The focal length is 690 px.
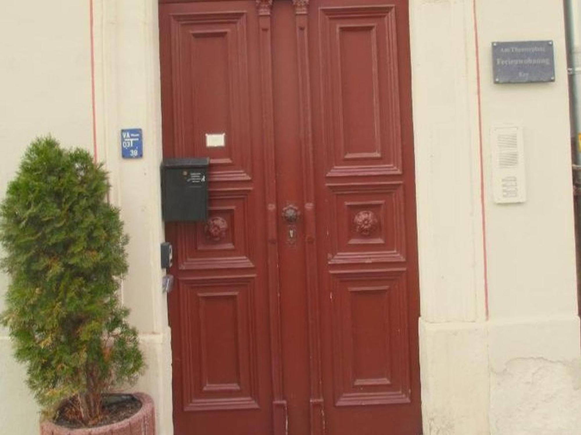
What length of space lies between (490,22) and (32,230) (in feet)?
9.20

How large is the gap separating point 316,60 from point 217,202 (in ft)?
3.54

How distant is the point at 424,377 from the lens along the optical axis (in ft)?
13.8

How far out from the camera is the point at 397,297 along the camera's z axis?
4332 millimetres

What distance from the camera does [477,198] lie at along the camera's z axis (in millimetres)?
4070

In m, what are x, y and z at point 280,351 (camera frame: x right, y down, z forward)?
(-0.06, 0.84, 4.33)

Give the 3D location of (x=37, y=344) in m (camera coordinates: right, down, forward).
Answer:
(-1.25, 0.63, 3.43)

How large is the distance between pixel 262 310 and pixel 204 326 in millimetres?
376

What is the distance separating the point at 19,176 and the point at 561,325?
123 inches

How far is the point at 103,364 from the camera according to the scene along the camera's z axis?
3570 millimetres

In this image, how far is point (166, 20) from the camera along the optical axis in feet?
14.2

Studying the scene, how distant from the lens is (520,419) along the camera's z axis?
13.4 feet

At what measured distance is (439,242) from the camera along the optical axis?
4.10m

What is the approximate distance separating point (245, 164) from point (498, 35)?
66.4 inches

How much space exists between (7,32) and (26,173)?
1110mm

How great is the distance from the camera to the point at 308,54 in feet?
14.1

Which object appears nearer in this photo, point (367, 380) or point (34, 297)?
point (34, 297)

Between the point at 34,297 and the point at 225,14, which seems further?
the point at 225,14

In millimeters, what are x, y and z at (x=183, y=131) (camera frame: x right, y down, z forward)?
(-665, -532, 4309)

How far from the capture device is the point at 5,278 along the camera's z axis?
4055mm
